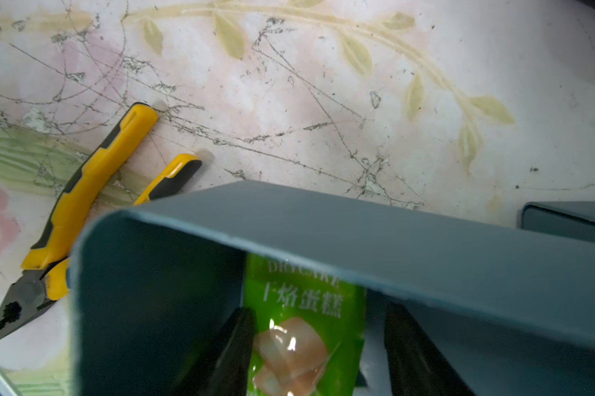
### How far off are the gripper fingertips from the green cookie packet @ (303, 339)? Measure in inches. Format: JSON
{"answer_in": 0.3}

